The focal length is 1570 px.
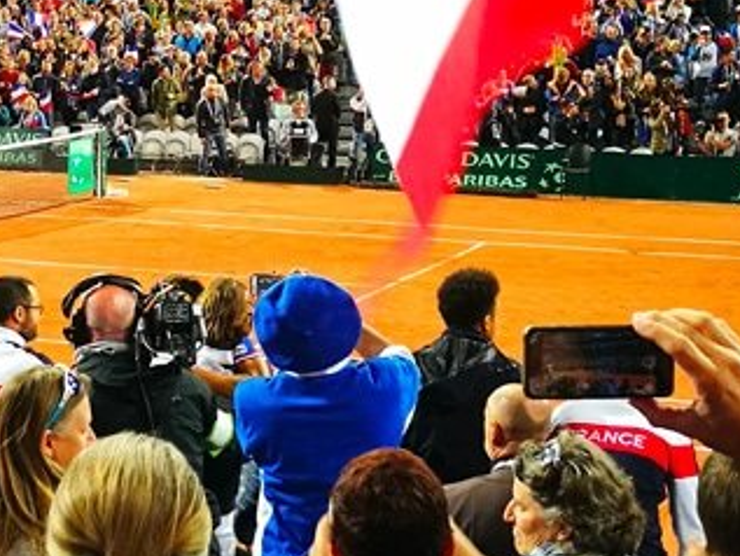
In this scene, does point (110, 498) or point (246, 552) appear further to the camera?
point (246, 552)

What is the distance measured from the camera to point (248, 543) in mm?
6117

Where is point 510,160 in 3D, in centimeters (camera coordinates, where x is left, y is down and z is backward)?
(-229, -196, -2627)

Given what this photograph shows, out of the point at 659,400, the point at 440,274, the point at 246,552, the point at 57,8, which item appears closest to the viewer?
the point at 659,400

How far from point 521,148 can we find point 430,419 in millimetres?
20647

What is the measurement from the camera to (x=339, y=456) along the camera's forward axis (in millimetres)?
4728

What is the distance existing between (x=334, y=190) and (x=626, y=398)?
23475 millimetres

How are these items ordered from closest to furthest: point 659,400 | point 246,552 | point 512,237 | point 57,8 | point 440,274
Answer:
1. point 659,400
2. point 246,552
3. point 440,274
4. point 512,237
5. point 57,8

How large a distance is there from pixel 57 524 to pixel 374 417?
187cm

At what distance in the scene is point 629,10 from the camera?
28670mm

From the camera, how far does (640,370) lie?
2.81 meters

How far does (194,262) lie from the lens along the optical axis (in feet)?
59.5

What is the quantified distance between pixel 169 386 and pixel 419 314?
956 centimetres

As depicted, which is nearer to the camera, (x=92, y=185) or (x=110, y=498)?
(x=110, y=498)

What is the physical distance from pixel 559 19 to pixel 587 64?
80.6 ft

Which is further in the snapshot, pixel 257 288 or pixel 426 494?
pixel 257 288

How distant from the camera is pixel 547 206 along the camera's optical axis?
2473 cm

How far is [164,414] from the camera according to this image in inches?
230

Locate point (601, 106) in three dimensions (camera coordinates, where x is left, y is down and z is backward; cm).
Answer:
(-381, -287, -2652)

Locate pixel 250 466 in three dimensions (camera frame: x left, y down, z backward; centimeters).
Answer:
(43, 67, -565)

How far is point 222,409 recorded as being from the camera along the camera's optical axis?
21.2ft

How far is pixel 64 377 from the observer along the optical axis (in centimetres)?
423

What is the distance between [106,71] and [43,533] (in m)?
25.6
